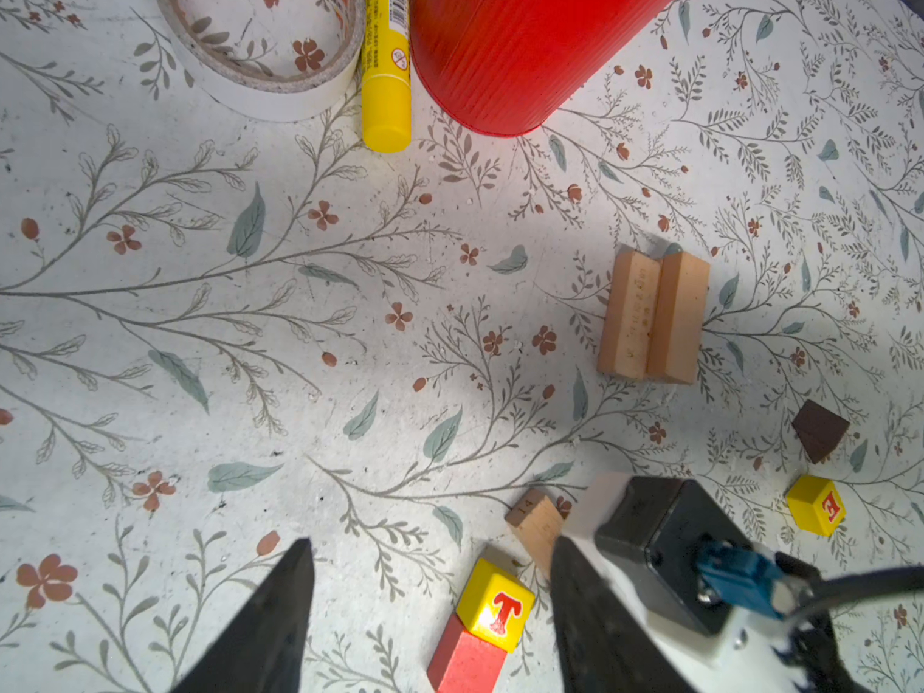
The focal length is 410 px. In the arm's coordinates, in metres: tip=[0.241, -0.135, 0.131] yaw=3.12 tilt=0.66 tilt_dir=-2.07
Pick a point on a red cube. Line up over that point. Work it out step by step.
Red cube: at (464, 668)
Where the gripper would land: (346, 464)
Error right in the picture ~ 0.059 m
Error up in the picture ~ -0.096 m
Picture right, in the arm's axes = (cos(yaw), sin(yaw)) = (cos(3.12), sin(3.12)) = (-1.000, 0.022)
Picture up, in the arm's axes = (-sin(yaw), cos(yaw)) = (-0.022, -1.000)
Move = error right * picture right + error up * picture up = 0.059 * (-1.000, 0.022) + (-0.096) * (-0.022, -1.000) = (-0.057, 0.097) m
Goal = tip + move = (0.241, -0.135) + (-0.057, 0.097) = (0.184, -0.038) m
Distance to move = sqrt((-0.057)**2 + 0.097**2) = 0.113 m
Lined up to begin with (within 0.02 m)? 0.113 >= 0.02, so no
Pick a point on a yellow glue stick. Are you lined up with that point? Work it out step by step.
Yellow glue stick: at (379, 33)
Where the gripper would land: (346, 464)
Error right in the picture ~ 0.009 m
Error up in the picture ~ 0.202 m
Picture right, in the arm's axes = (cos(yaw), sin(yaw)) = (cos(3.12), sin(3.12)) = (-1.000, 0.022)
Picture up, in the arm's axes = (-sin(yaw), cos(yaw)) = (-0.022, -1.000)
Move = error right * picture right + error up * picture up = 0.009 * (-1.000, 0.022) + 0.202 * (-0.022, -1.000) = (-0.013, -0.202) m
Goal = tip + move = (0.241, -0.135) + (-0.013, -0.202) = (0.228, -0.337) m
Distance to move = sqrt((-0.013)**2 + (-0.202)**2) = 0.202 m
Lined up (within 0.02 m)? 0.202 >= 0.02, so no
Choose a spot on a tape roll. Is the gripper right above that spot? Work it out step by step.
Tape roll: at (270, 28)
Where the gripper would land: (346, 464)
Error right in the picture ~ -0.044 m
Error up in the picture ~ 0.208 m
Picture right, in the arm's axes = (cos(yaw), sin(yaw)) = (cos(3.12), sin(3.12)) = (-1.000, 0.022)
Picture up, in the arm's axes = (-sin(yaw), cos(yaw)) = (-0.022, -1.000)
Move = error right * picture right + error up * picture up = -0.044 * (-1.000, 0.022) + 0.208 * (-0.022, -1.000) = (0.039, -0.209) m
Goal = tip + move = (0.241, -0.135) + (0.039, -0.209) = (0.280, -0.344) m
Distance to move = sqrt(0.039**2 + (-0.209)**2) = 0.213 m
Lined up (within 0.02 m)? 0.213 >= 0.02, so no
